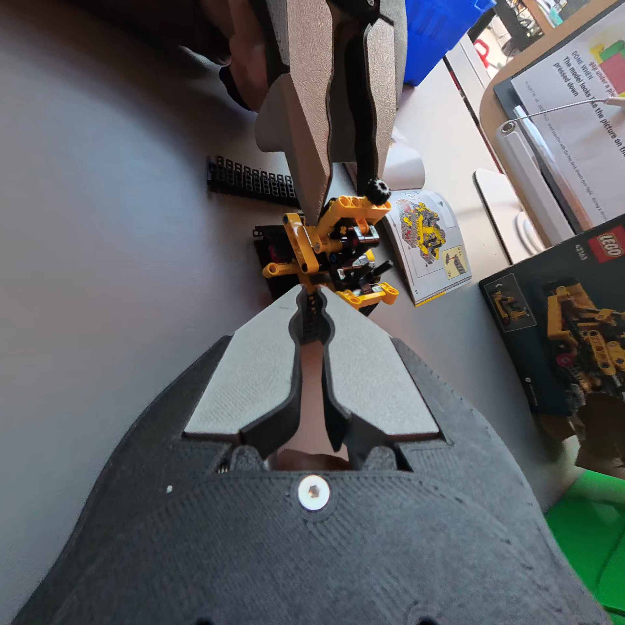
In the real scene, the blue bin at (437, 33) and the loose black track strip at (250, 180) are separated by 33 cm, point to point.
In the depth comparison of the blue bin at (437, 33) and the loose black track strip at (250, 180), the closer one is the loose black track strip.
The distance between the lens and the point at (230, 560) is 4 cm.
